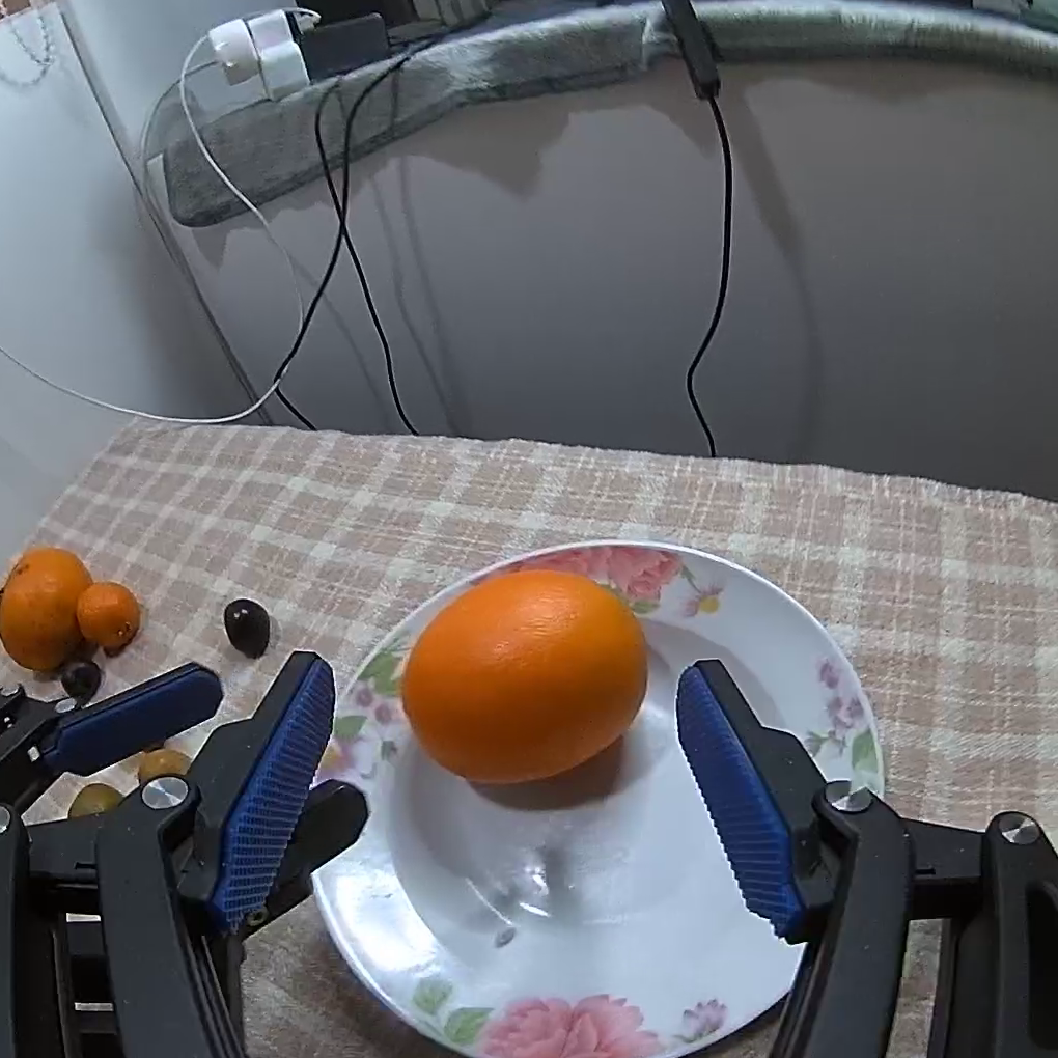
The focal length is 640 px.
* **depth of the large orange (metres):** 0.17
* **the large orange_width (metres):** 0.08
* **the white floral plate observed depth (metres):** 0.17
